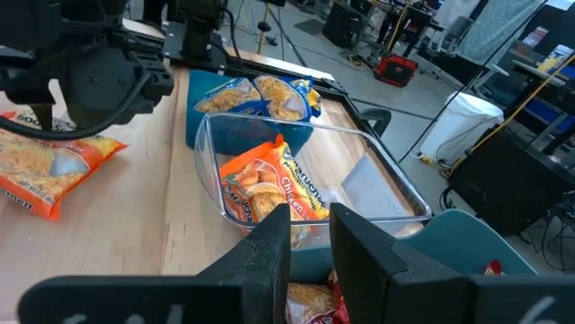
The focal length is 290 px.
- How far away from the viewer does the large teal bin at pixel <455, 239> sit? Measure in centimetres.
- Roughly 31.7 cm.
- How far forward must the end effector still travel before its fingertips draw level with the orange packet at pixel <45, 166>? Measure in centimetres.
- That'd be 15.2 cm.
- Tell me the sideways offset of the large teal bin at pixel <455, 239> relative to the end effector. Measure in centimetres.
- 17.5 cm right, roughly.
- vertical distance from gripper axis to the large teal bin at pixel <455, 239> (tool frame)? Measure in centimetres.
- Move 13.3 cm down.
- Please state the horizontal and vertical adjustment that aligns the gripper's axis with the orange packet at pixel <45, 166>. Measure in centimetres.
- The gripper should go 23.3 cm left and 4.0 cm down.
